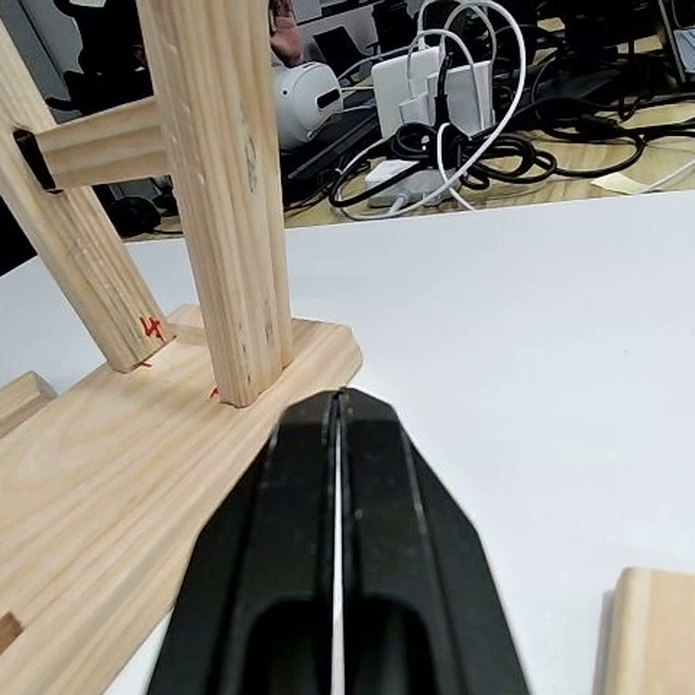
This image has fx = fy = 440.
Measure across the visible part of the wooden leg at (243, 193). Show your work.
Physical span ≈ 3.6 cm
Endpoints: (179, 205), (279, 187)
Span in pixels = √((279 - 179)² + (205 - 187)²) = 102 px
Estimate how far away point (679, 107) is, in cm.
44.2
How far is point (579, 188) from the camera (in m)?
0.358
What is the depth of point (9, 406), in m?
0.260
